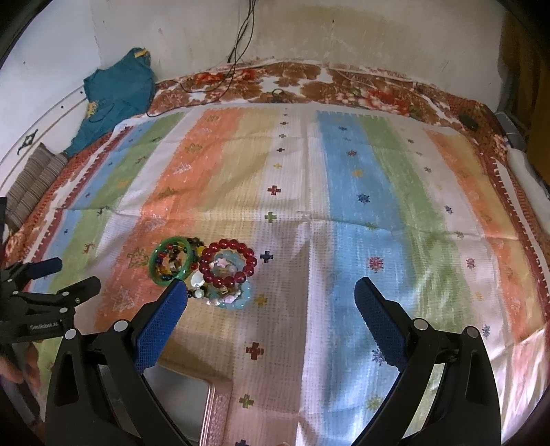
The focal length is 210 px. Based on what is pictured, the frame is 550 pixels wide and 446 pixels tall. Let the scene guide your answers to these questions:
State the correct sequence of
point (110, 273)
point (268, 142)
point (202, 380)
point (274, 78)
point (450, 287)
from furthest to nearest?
1. point (274, 78)
2. point (268, 142)
3. point (110, 273)
4. point (450, 287)
5. point (202, 380)

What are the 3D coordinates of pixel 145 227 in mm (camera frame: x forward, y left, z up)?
(296, 209, -6)

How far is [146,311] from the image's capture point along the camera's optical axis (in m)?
0.075

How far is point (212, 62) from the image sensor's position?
27.43 inches

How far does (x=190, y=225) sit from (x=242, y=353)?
19.2 centimetres

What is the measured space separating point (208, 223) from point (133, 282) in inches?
5.57

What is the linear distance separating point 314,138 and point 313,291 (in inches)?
12.61

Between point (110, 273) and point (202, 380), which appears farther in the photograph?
point (110, 273)

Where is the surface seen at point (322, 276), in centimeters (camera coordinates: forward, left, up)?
(23.8, -5.7, -6.1)

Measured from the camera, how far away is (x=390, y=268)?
23.6 centimetres

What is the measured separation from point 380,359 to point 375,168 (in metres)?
0.317

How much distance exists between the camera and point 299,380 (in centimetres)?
15.7

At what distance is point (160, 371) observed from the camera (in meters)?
0.124

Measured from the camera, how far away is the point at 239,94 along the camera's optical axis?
1.952 ft

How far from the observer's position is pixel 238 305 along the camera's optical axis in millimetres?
223

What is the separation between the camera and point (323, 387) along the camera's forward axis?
0.157m

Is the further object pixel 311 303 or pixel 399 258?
pixel 399 258

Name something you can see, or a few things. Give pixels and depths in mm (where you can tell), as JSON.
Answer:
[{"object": "striped pastel woven cloth", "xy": [309, 213], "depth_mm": 291}, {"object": "stained plaster wall", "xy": [344, 34]}]
